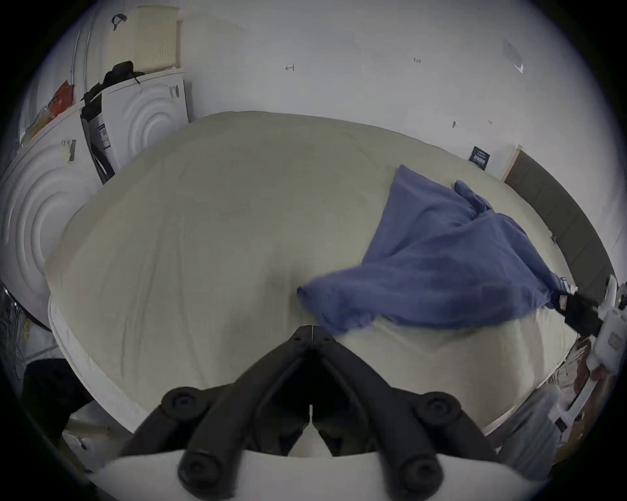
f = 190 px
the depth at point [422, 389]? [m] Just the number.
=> 0.134
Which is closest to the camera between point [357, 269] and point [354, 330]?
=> point [354, 330]
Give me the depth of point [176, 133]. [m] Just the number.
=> 0.551
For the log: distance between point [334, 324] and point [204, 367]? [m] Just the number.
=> 0.132
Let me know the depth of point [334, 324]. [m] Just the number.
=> 0.167
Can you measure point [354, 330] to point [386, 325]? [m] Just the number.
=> 0.036
